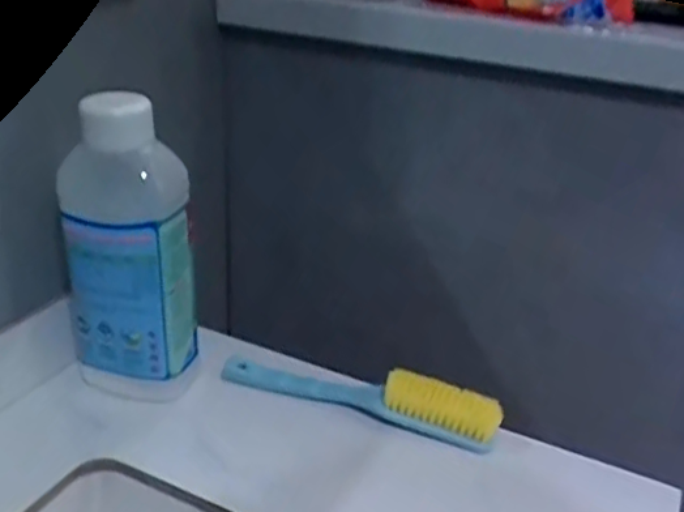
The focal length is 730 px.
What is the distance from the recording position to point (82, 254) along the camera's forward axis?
1.759 ft

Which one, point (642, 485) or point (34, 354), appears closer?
point (642, 485)

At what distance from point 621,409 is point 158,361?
50.7 cm

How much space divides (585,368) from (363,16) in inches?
16.88

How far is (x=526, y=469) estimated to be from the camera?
540 mm

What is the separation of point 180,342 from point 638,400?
499 mm

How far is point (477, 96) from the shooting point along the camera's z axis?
665mm

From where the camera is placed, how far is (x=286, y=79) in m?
0.72

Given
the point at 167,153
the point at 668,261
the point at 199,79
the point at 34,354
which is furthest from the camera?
the point at 668,261

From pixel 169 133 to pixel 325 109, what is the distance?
17.1cm

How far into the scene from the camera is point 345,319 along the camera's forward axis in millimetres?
851

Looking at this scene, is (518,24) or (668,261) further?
(668,261)

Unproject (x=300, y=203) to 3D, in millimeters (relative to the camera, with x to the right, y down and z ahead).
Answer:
(-44, -57, 783)

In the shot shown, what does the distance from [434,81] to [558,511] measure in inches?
15.24

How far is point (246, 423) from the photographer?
22.13 inches

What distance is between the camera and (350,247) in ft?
2.60

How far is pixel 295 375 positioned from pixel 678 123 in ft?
1.21

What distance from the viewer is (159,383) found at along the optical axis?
1.937 ft

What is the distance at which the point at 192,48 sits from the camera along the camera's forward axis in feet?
2.35

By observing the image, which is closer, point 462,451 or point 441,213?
point 462,451

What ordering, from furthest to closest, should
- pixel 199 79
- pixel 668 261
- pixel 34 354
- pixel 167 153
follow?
pixel 668 261, pixel 199 79, pixel 34 354, pixel 167 153

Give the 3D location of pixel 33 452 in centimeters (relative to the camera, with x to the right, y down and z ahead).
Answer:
(-22.5, 14.3, 53.1)

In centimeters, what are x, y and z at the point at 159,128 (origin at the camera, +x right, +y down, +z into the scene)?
(-19.2, -13.4, 76.8)
